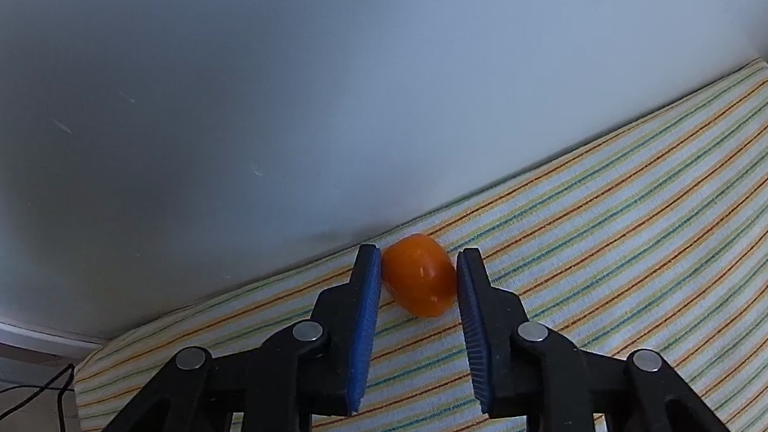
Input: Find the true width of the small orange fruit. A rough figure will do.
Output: 2 centimetres
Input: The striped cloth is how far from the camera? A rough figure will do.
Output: 10 centimetres
